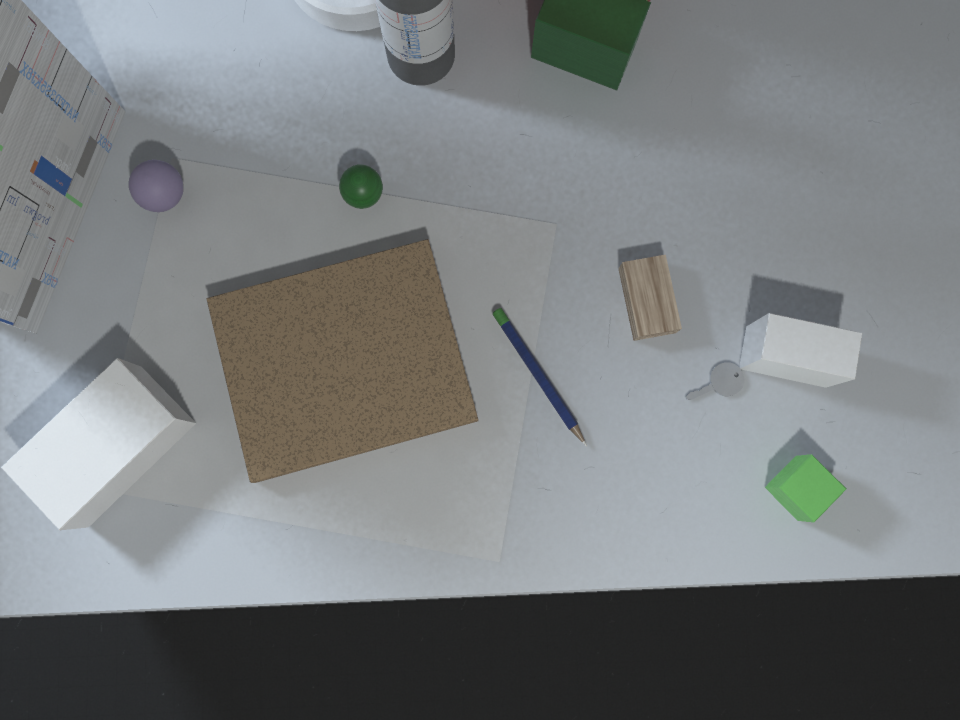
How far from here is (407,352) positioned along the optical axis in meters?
0.703

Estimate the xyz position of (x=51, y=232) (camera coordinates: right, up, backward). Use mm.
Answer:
(-345, 103, -700)

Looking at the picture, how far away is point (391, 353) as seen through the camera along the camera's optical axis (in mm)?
703

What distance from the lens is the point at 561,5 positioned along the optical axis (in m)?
0.703

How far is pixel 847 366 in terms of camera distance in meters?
0.666

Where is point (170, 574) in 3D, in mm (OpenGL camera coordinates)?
(-248, -172, -699)

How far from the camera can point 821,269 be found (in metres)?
0.737

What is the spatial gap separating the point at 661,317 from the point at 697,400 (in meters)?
0.076

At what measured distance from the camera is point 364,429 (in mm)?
694

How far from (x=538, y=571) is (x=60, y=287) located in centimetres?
46.3

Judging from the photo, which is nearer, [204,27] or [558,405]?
[558,405]

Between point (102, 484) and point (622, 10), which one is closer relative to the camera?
point (102, 484)

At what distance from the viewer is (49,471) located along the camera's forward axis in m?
0.659

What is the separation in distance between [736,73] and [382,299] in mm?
369

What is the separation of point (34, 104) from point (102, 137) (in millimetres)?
102

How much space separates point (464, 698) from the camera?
1.544 metres

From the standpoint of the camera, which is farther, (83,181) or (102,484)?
(83,181)

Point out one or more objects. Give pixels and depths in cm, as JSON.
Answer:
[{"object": "ball", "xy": [360, 186], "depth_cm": 70.8}]
